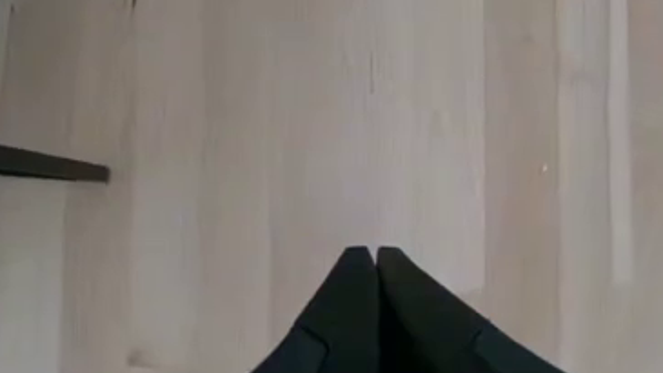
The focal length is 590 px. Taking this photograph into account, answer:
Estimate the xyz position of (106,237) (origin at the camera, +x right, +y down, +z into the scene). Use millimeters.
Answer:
(-153, 34, 390)

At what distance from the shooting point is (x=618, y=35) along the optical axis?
0.391 metres

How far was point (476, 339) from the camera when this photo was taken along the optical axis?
68 millimetres

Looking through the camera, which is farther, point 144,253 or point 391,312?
point 144,253

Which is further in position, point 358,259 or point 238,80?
point 238,80

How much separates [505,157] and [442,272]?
86mm

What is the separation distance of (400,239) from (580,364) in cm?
13.9

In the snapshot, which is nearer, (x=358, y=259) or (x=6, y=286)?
(x=358, y=259)

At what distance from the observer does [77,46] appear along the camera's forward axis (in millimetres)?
396

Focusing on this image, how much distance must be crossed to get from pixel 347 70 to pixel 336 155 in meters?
0.058

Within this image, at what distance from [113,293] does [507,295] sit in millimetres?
260

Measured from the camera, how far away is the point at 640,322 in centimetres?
38.3

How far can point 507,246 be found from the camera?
15.21 inches

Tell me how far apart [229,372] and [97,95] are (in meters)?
0.207

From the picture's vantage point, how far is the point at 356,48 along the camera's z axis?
39.3 centimetres

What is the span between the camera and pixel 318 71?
0.393m

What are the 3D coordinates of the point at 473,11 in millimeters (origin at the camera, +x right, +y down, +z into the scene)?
(95, -117, 393)

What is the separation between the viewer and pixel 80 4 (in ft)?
1.302

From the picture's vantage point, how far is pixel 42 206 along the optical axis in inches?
15.43

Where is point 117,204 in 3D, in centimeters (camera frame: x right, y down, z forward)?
(-14.6, 1.2, 39.1)

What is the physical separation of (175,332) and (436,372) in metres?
0.352
